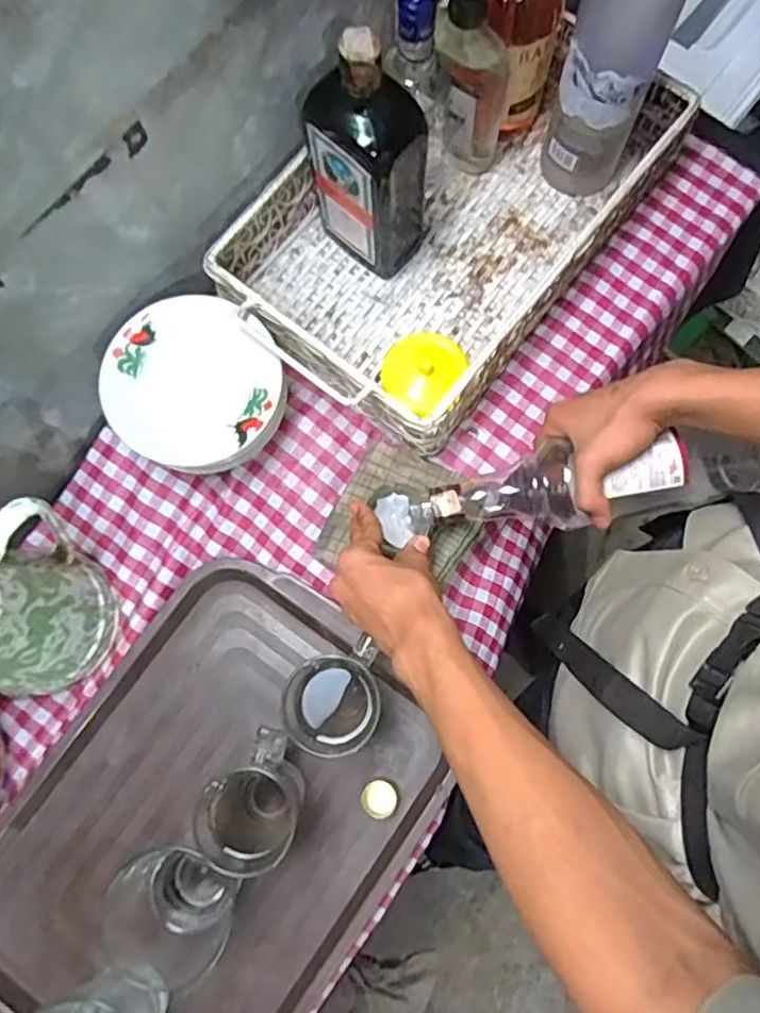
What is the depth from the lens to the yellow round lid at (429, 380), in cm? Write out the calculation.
Opposite edges: (448, 337), (397, 402)
True span parallel to the image plane ~ 7.7 cm
Apparent span = sqrt((448 - 397)**2 + (402 - 337)**2) = 83 px
Focal length ~ 660 px
Depth = focal length * true span / apparent span = 660 * 7.7 / 83 = 61.2 cm
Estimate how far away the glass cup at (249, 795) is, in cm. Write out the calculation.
Opposite edges: (288, 741), (195, 843)
True span parallel to the image plane ~ 11.4 cm
Apparent span = sqrt((288 - 195)**2 + (843 - 741)**2) = 138 px
Depth = focal length * true span / apparent span = 660 * 11.4 / 138 = 54.5 cm
